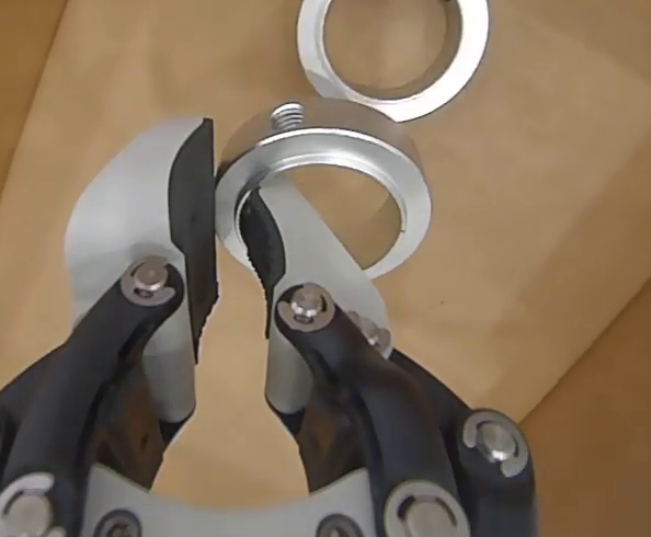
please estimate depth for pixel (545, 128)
approx. 0.158 m

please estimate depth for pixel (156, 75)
approx. 0.150 m

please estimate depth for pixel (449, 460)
approx. 0.076 m

